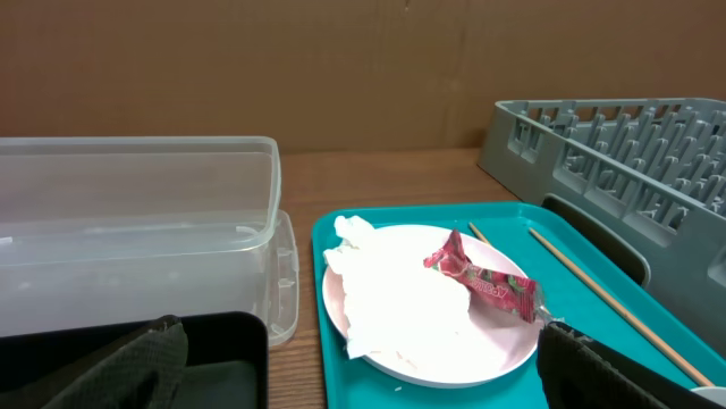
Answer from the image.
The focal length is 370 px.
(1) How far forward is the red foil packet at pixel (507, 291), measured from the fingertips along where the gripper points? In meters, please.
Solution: 0.153 meters.
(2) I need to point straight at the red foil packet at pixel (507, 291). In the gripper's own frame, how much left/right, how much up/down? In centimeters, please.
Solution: Right: 11.0 centimeters, down: 11.0 centimeters.
